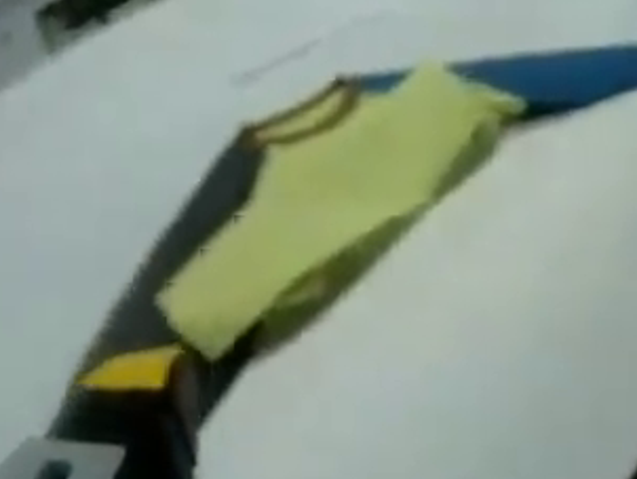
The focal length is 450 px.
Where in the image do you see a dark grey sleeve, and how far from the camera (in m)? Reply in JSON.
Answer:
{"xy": [178, 233], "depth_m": 0.380}

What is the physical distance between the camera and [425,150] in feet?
1.23

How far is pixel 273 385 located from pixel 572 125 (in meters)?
0.35

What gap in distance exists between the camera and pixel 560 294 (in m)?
0.26

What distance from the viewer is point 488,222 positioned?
0.32 m

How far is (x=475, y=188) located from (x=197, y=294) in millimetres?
228

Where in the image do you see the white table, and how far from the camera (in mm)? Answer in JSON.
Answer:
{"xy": [492, 288], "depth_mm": 280}

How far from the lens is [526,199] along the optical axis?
32.1 cm

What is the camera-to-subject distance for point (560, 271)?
0.895 feet

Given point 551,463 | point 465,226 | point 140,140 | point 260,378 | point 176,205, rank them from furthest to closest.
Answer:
point 140,140, point 176,205, point 465,226, point 260,378, point 551,463

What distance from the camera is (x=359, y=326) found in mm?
287

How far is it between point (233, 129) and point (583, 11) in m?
0.54

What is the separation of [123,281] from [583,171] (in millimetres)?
402

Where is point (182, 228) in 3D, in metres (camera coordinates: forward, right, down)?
(0.382, -0.120, -0.006)

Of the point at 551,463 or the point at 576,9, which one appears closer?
the point at 551,463

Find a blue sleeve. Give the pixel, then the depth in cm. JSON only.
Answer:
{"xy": [583, 74], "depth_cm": 41.4}

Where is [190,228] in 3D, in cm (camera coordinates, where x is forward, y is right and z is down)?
(37.9, -11.1, -0.6)

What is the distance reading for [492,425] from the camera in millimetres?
223

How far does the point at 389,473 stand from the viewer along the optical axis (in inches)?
8.73

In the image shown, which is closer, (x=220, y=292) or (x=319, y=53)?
(x=220, y=292)
